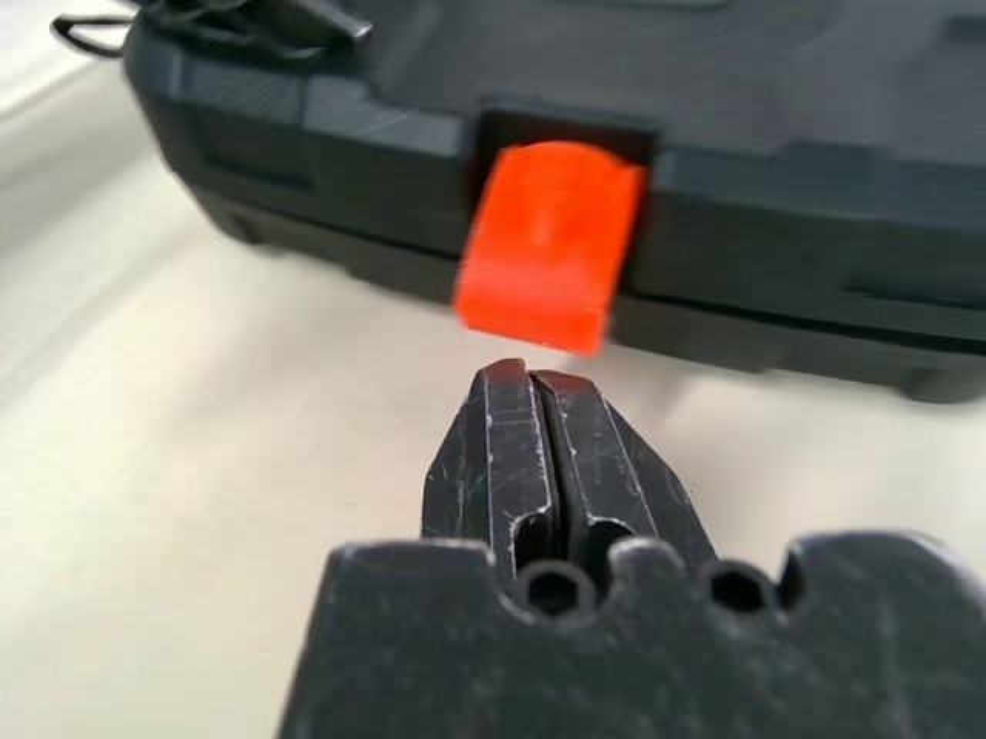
From the viewpoint of this photo, the black plastic tool case is 109 mm away.
The breadth of the orange latch is about 28 mm.
